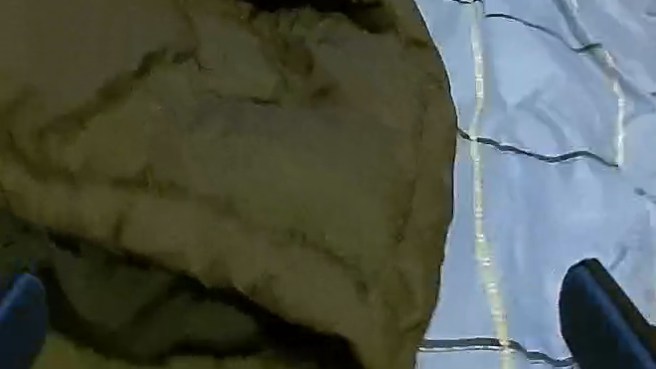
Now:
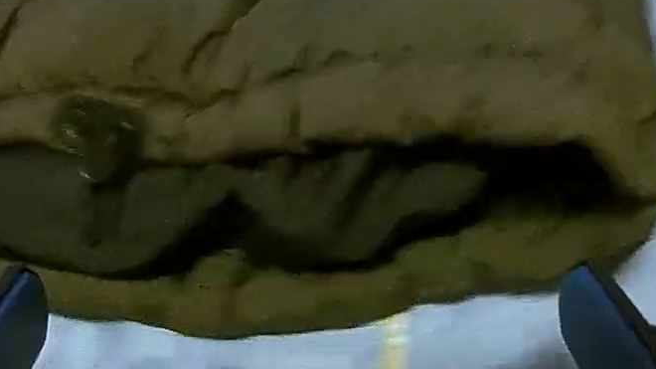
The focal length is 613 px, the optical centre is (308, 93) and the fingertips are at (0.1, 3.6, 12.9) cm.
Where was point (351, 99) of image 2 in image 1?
[172, 231]
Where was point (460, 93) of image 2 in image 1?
[262, 265]
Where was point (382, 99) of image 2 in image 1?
[197, 243]
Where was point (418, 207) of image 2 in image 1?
[199, 331]
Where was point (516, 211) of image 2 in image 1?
[278, 359]
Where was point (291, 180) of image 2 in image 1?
[101, 273]
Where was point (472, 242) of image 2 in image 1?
out of view
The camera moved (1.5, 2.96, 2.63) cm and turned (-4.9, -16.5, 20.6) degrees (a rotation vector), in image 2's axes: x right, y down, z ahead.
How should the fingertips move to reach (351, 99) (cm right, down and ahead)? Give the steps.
Same point in image 1: (172, 231)
Lens distortion: small
Without the rotation = (172, 231) rotated by (4.9, 16.5, -20.6) degrees = (394, 183)
Shift in y = 183 − 99 = 84 px
Pixels from centre = 183 − 93 = 90 px
Depth = (focal length × move down − pixels from centre × move ahead) / shift = (613 × 2.96 − 90 × 2.63) / 84 = (1814.48 − 236.7) / 84 = 1577.78 / 84 = 18.8 cm
Right of the camera = (x − centre x) × depth / focal length = (351 − 308) × 18.8 / 613 = 1.3 cm
Down from the camera = (y − centre y) × depth / focal length = (99 − 93) × 18.8 / 613 = 0.2 cm
Offset = (right, down, depth) − fingertips = (1.3, 0.2, 18.8) − (0.1, 3.6, 12.9) = (1.2, -3.4, 5.9) cm
Between the fingers? no
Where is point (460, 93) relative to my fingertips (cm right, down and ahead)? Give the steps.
Same point in image 1: (262, 265)
Lens distortion: small
Without the rotation = (262, 265) rotated by (4.9, 16.5, -20.6) degrees = (492, 188)
Shift in y = 188 − 93 = 95 px
Pixels from centre = 188 − 93 = 95 px
Depth = (focal length × move down − pixels from centre × move ahead) / shift = (613 × 2.96 − 95 × 2.63) / 95 = (1814.48 − 249.85) / 95 = 1564.63 / 95 = 16.5 cm
Right of the camera = (x − centre x) × depth / focal length = (460 − 308) × 16.5 / 613 = 4.1 cm
Down from the camera = (y − centre y) × depth / focal length = (93 − 93) × 16.5 / 613 = 0.0 cm
Offset = (right, down, depth) − fingertips = (4.1, 0.0, 16.5) − (0.1, 3.6, 12.9) = (4.0, -3.6, 3.6) cm
Between the fingers? no
